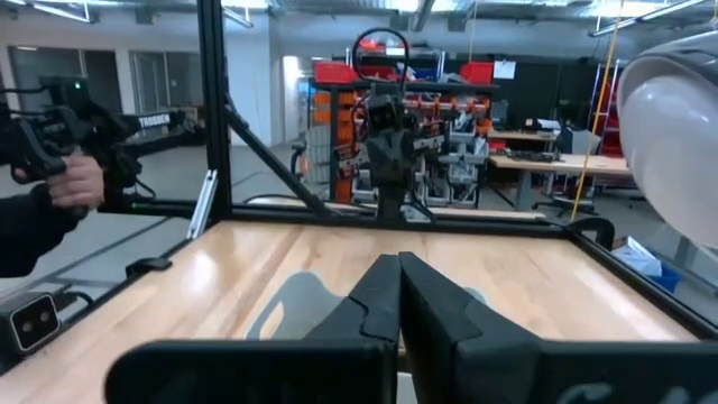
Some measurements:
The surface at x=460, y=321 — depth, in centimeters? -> 6.4 cm
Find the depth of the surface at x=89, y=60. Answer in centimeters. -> 470.1 cm
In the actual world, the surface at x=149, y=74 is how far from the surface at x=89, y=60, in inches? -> 29.9 in
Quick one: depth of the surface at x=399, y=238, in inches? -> 27.5 in
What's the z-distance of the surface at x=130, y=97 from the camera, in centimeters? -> 480.7 cm
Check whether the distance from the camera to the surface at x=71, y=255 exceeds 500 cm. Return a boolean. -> False
